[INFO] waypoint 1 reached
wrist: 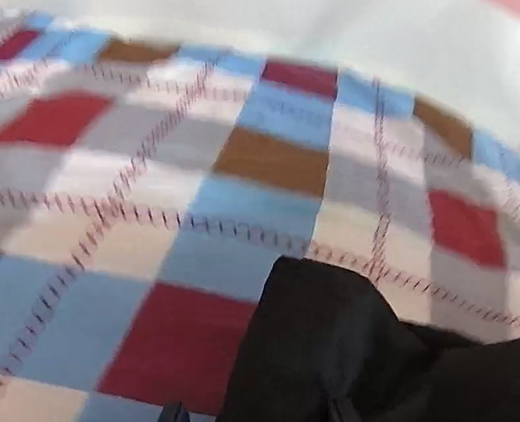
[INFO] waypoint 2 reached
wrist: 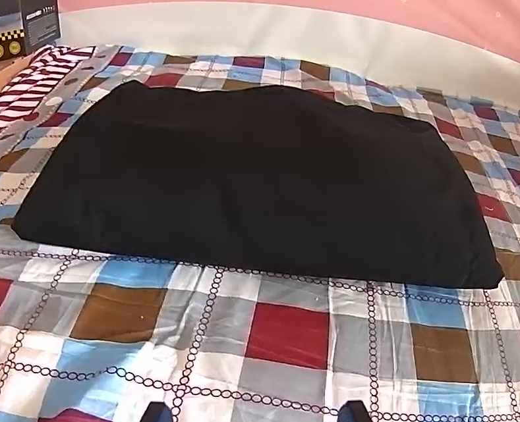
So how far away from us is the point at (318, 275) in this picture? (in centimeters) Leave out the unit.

39.1

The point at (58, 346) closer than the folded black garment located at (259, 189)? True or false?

true

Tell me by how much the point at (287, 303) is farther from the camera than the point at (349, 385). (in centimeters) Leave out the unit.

7.0

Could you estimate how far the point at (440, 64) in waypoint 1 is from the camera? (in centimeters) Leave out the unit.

39.1

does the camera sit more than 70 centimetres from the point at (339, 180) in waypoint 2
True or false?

false

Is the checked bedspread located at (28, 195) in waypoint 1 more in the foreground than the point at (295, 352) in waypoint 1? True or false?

false

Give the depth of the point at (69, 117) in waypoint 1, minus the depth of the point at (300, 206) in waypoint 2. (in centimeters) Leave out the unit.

-15.0

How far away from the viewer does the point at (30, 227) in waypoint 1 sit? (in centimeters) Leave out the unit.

19.1

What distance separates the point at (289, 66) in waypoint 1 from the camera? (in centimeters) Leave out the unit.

38.1

